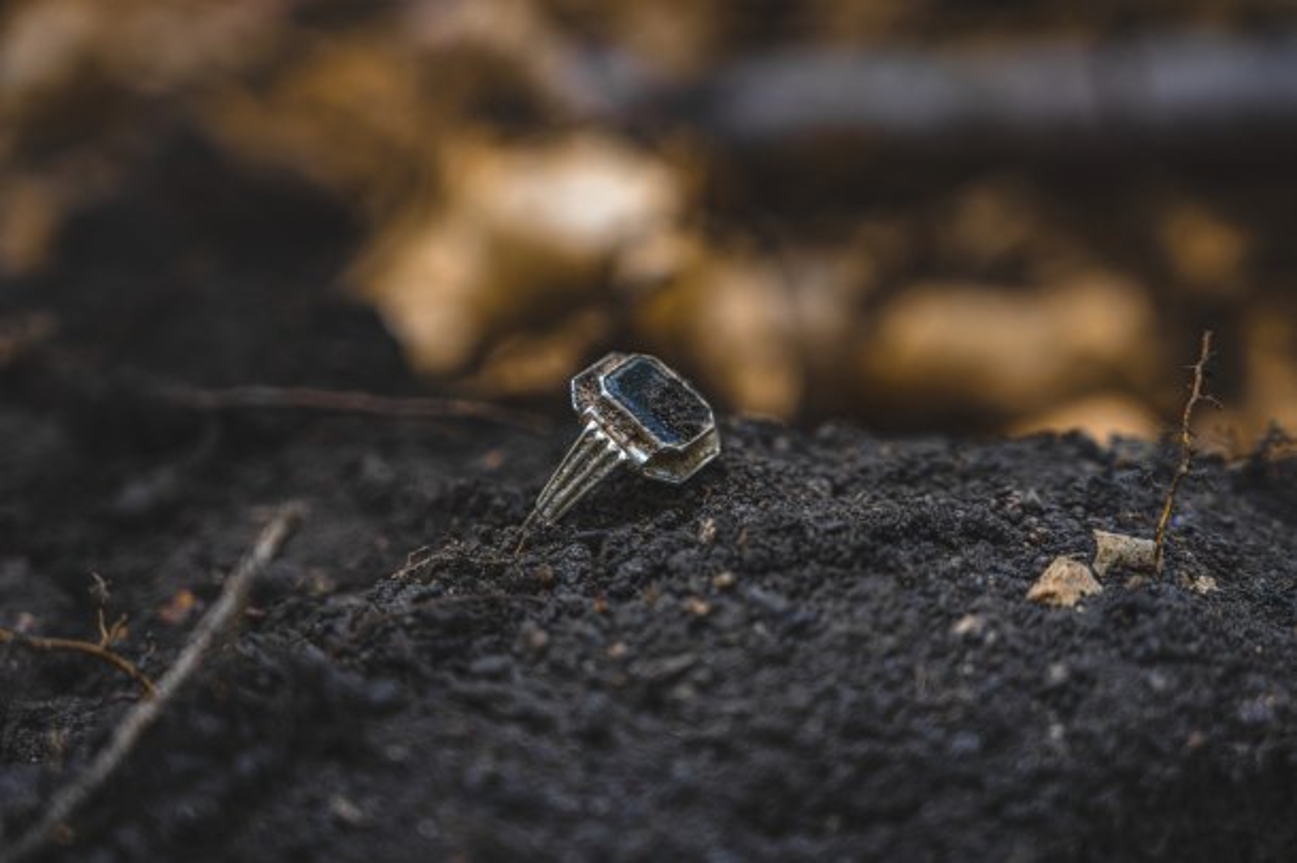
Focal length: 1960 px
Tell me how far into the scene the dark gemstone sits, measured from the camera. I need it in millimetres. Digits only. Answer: 199
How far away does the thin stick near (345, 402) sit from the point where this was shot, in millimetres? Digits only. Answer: 263
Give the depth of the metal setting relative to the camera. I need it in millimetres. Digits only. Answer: 197
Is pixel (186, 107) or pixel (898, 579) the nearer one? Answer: pixel (898, 579)
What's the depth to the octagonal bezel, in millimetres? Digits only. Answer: 196
